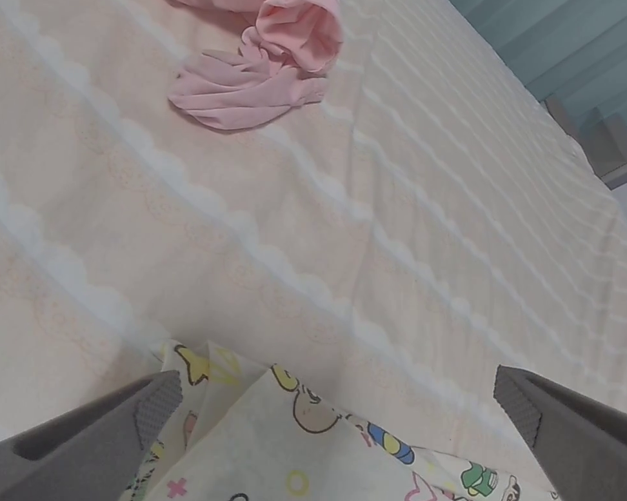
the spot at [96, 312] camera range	0.138 meters
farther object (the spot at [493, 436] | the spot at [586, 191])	the spot at [586, 191]
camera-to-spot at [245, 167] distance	0.208 meters
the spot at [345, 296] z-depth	0.217 meters
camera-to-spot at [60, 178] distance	0.144 meters
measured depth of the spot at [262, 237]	0.199 meters
